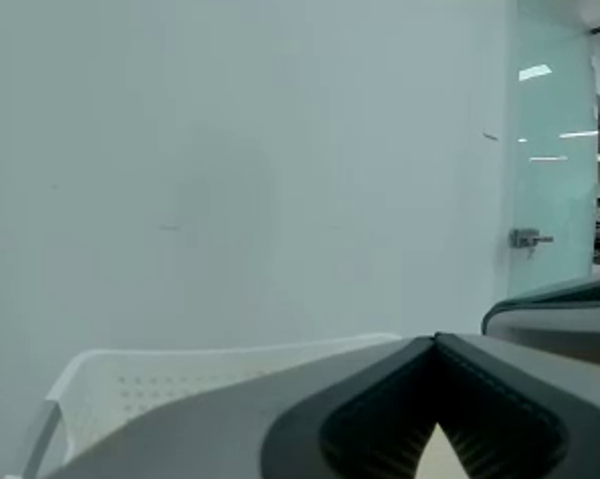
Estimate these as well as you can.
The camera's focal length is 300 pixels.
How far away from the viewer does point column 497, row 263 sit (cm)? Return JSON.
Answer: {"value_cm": 110}
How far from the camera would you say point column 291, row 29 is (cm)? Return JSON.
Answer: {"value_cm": 76}
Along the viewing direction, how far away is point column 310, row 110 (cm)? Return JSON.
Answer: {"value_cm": 81}
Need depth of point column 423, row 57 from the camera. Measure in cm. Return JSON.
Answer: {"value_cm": 86}
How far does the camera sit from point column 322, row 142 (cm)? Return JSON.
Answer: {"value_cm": 84}
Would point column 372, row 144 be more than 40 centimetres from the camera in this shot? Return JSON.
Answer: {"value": true}
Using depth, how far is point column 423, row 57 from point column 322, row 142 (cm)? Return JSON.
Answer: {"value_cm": 48}
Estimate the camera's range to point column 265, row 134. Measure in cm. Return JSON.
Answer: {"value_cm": 80}
